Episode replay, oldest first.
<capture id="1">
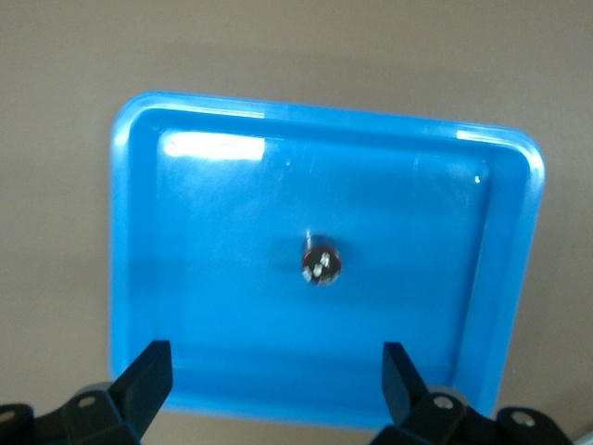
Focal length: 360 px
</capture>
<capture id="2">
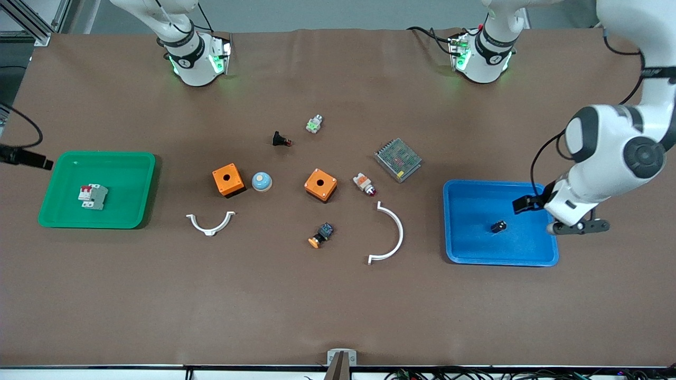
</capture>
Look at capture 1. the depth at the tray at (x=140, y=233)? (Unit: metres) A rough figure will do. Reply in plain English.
0.30 metres.

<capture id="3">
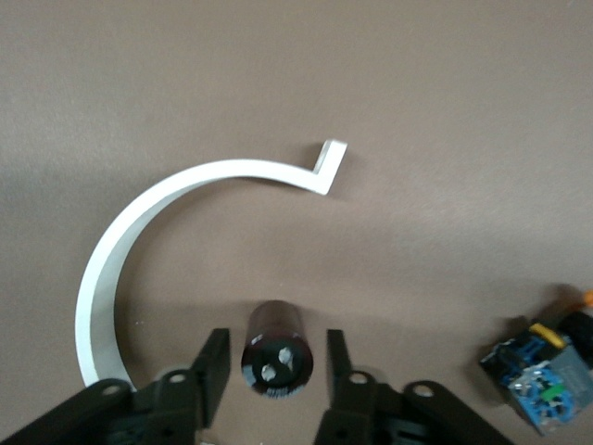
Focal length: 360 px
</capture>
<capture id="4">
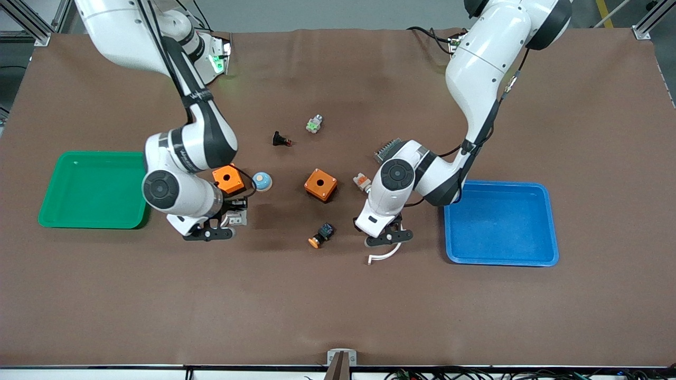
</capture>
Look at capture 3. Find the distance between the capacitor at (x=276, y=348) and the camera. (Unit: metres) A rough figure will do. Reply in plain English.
The camera is 0.14 metres from the capacitor at (x=276, y=348).

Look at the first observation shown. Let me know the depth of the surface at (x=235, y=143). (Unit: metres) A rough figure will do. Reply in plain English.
Looks like 0.30 metres.

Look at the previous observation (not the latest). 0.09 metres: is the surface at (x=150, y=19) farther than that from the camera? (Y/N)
Y

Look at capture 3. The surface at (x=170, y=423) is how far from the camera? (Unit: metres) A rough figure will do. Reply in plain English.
The camera is 0.09 metres from the surface at (x=170, y=423).

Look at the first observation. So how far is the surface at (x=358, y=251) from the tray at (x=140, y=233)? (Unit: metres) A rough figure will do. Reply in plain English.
It comes to 0.19 metres.

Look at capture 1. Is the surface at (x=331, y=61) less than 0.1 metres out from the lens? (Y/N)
N

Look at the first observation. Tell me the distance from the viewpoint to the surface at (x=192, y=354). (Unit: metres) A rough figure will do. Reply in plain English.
The surface at (x=192, y=354) sits about 0.33 metres away.

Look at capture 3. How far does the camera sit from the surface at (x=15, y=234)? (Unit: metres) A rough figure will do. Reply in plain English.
Close to 0.18 metres.

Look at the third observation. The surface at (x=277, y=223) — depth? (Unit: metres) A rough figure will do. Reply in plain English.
Maybe 0.19 metres.

